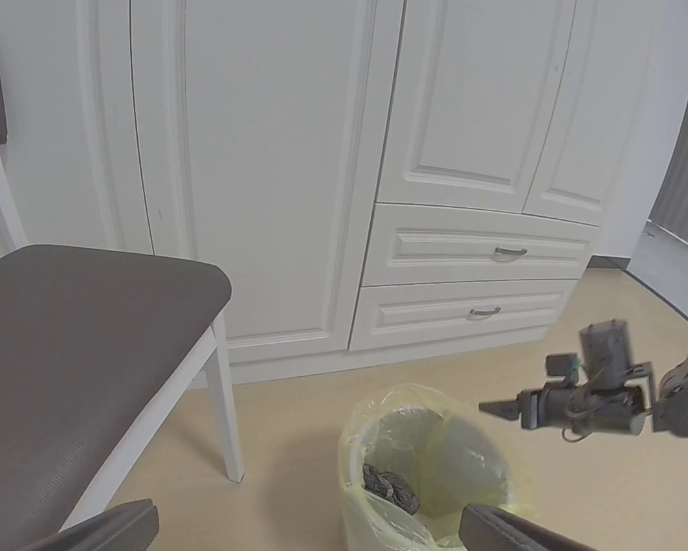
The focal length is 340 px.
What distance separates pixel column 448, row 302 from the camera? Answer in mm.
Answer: 842 millimetres
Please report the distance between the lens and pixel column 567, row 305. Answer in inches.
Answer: 56.8 inches
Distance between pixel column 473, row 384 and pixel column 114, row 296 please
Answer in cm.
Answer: 88.5 centimetres
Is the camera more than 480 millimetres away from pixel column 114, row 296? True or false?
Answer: false
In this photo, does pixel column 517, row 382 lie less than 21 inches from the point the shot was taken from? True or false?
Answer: false
